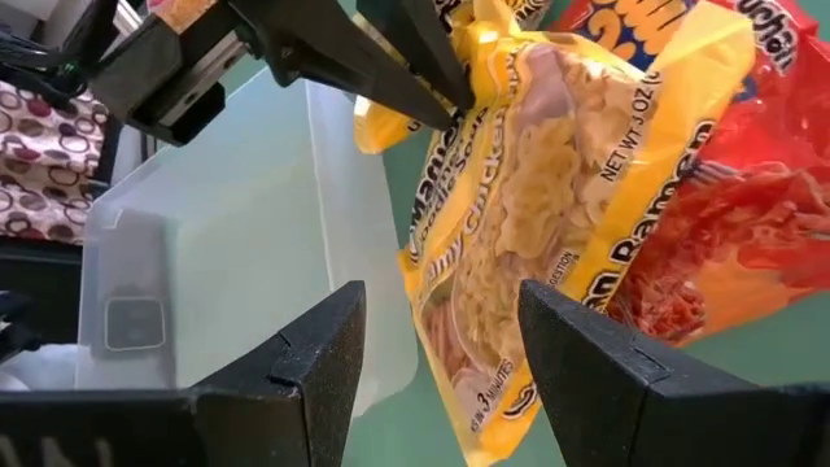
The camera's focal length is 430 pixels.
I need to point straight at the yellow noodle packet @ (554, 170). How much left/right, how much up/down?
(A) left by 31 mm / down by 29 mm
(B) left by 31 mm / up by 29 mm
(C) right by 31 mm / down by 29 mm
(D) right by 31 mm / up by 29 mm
D
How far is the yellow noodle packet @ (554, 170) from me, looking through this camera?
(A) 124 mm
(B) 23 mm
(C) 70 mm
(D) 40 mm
A
